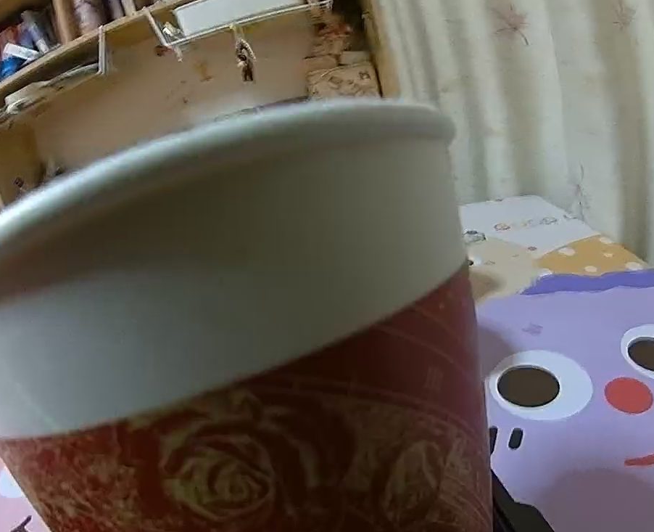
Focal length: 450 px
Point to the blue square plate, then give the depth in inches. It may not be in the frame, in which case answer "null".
null

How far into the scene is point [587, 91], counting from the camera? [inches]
16.3

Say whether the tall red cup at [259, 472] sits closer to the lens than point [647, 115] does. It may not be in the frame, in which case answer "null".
yes

